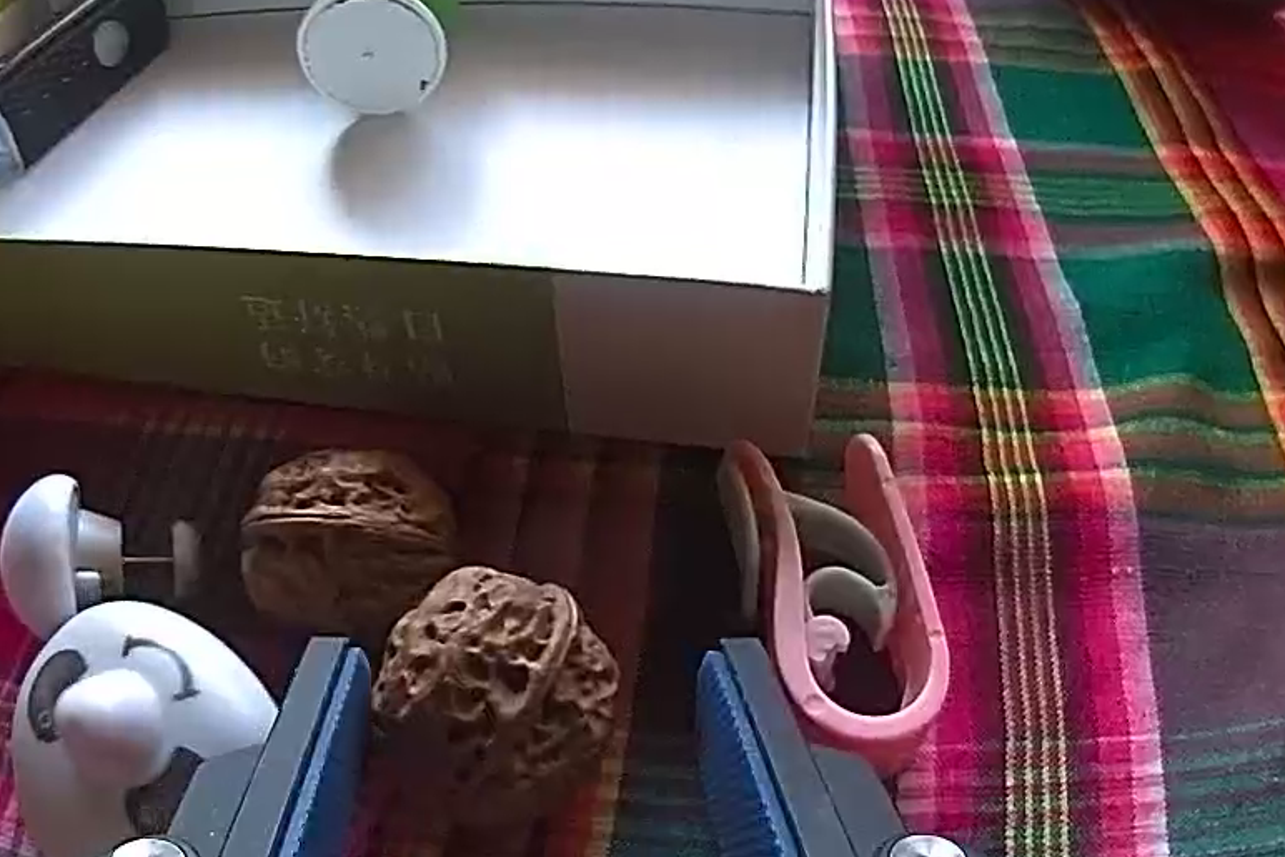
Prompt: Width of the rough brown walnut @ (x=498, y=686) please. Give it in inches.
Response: 1.1

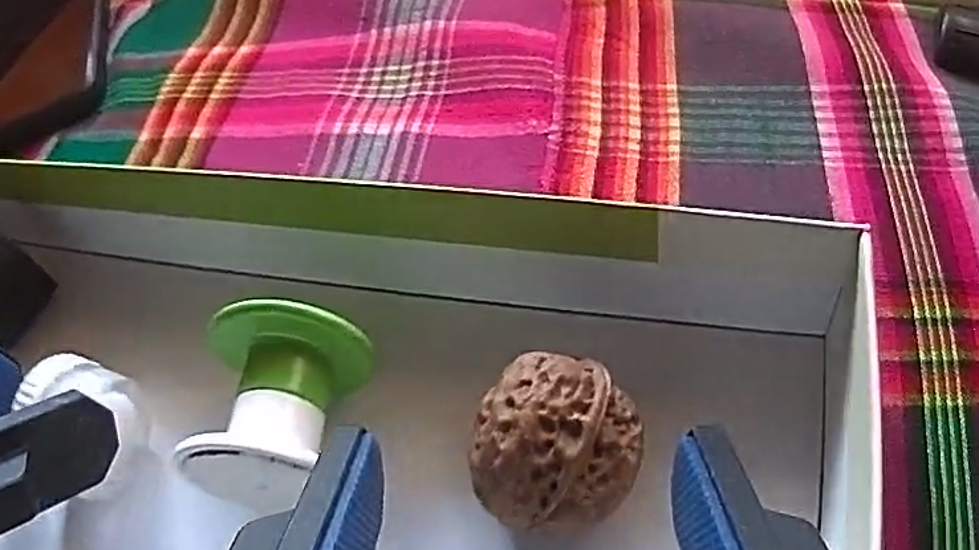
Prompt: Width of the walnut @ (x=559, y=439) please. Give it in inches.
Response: 1.1

